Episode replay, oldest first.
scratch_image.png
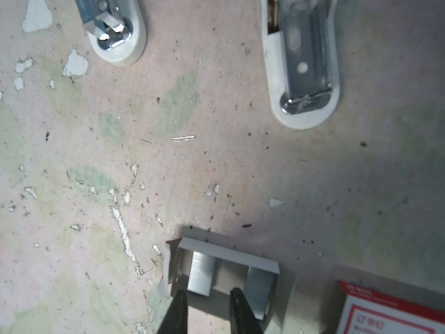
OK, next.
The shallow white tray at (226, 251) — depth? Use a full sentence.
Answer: The estimated depth of the shallow white tray at (226, 251) from the camera is 11.3 centimeters.
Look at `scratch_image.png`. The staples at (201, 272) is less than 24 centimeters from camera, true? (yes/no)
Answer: yes
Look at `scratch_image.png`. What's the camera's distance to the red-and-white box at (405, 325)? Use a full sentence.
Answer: The red-and-white box at (405, 325) is at a depth of 9.4 centimeters.
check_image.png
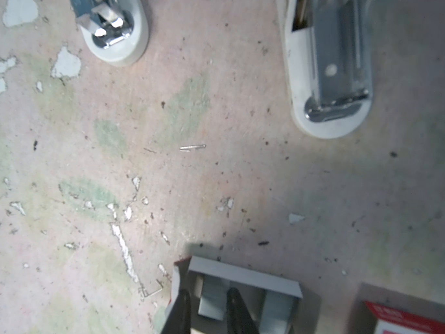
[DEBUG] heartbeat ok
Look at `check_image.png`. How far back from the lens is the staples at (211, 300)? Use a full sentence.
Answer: From the lens, the staples at (211, 300) is about 10.3 centimeters away.
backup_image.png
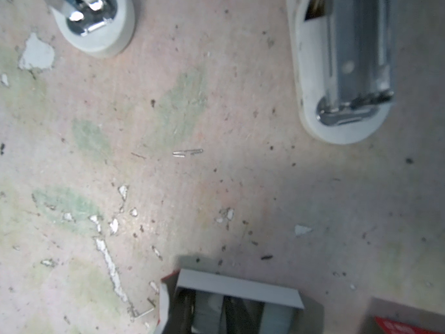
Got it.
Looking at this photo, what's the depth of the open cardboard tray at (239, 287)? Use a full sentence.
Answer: The open cardboard tray at (239, 287) has a depth from the camera of 9.2 centimeters.
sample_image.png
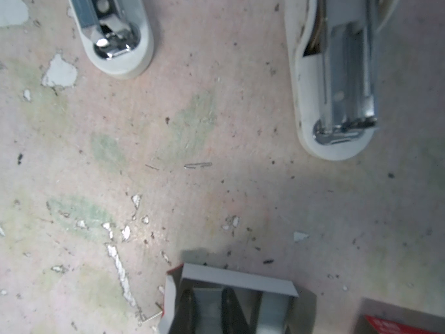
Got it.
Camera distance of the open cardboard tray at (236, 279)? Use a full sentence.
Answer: Relative to the camera, the open cardboard tray at (236, 279) sits at a depth of 9.8 centimeters.
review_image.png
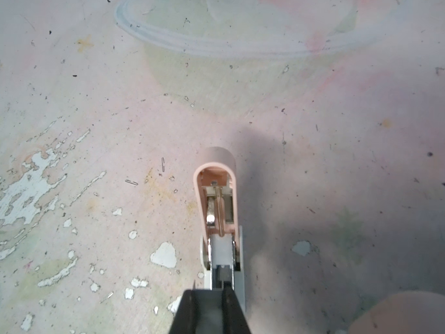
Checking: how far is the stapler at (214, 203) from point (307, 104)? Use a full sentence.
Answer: A straight line from the stapler at (214, 203) to point (307, 104) would be 11.4 centimeters long.
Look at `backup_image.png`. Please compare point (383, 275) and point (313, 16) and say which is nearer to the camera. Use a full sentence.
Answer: In the depth comparison of point (383, 275) and point (313, 16), the closer one is point (313, 16).
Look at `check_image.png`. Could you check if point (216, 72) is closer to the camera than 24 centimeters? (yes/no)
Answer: yes
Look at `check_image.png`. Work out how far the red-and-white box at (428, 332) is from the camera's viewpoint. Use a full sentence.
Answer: The distance from the camera to the red-and-white box at (428, 332) is 8.9 centimeters.
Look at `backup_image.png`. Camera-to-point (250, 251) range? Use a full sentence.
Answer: The camera sees point (250, 251) at a depth of 9.4 centimeters.
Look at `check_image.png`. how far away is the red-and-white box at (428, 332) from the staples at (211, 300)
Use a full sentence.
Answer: As the crow flies, the staples at (211, 300) to the red-and-white box at (428, 332) is 8.7 centimeters.
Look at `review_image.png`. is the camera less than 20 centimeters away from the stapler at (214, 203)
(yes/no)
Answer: yes
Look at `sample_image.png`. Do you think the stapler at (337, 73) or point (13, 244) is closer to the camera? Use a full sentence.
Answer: Depth-wise, of the stapler at (337, 73) and point (13, 244), the nearer is the stapler at (337, 73).
